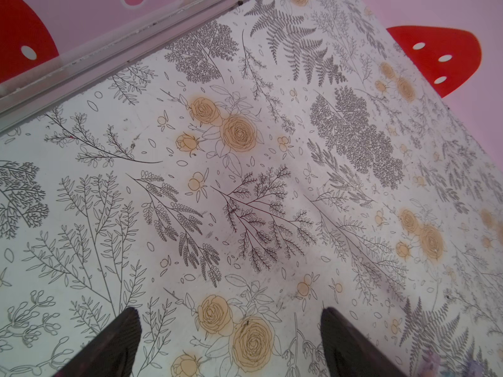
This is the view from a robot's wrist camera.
Relative move from jaws to the aluminium rail near column 36, row 84?
a) left by 19.4 centimetres, then up by 8.6 centimetres, then forward by 17.1 centimetres b) right by 19.4 centimetres, then down by 8.6 centimetres, then forward by 17.1 centimetres c) left by 19.4 centimetres, then down by 8.6 centimetres, then forward by 17.1 centimetres d) right by 19.4 centimetres, then up by 8.6 centimetres, then forward by 17.1 centimetres

a

